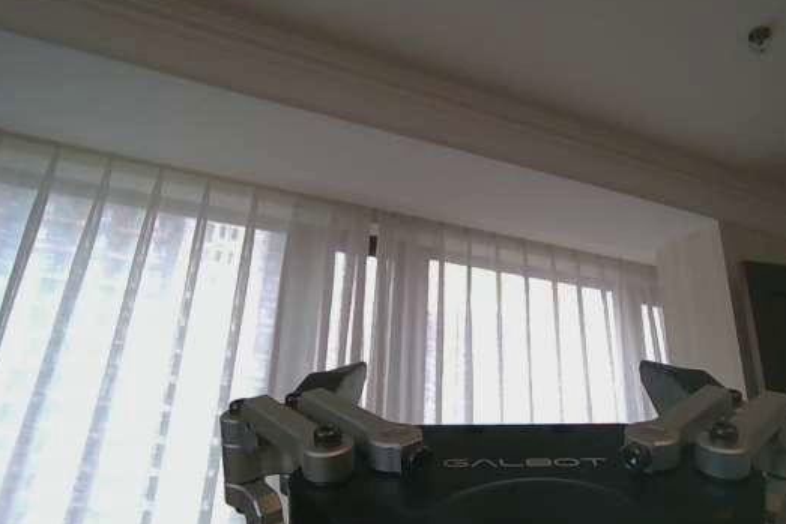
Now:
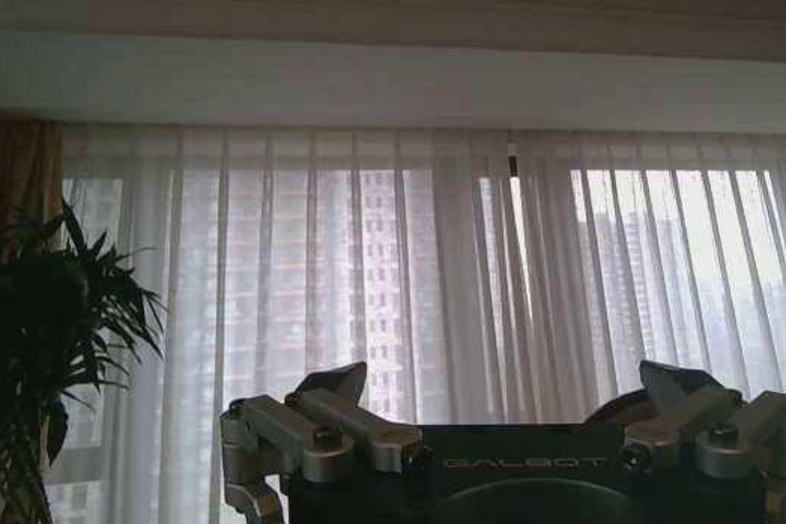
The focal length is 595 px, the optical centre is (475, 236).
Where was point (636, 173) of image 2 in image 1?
[492, 272]
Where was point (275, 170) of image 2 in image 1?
[108, 203]
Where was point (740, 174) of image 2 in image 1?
[585, 290]
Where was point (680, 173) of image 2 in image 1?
[532, 279]
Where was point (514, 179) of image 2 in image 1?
[371, 259]
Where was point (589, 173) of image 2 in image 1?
[447, 265]
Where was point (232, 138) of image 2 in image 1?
[63, 159]
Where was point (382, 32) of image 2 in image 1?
[260, 84]
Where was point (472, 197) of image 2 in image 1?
[325, 269]
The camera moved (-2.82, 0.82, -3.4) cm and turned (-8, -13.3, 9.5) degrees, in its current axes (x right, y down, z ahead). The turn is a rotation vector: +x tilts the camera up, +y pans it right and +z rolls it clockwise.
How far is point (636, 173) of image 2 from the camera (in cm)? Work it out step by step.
In image 1: (492, 272)
Lens distortion: small
Corrected for the turn = (492, 272) rotated by (8, 13.3, -9.5) degrees = (632, 173)
Parallax in x = 632 - 636 = -4 px, too small to triangulate
Depth ~ 305.3 cm
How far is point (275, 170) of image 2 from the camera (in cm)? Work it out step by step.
In image 1: (108, 203)
Lens distortion: small
Corrected for the turn = (108, 203) rotated by (8, 13.3, -9.5) degrees = (268, 171)
Parallax in x = 268 - 275 = -7 px, too small to triangulate
Depth ~ 264.9 cm
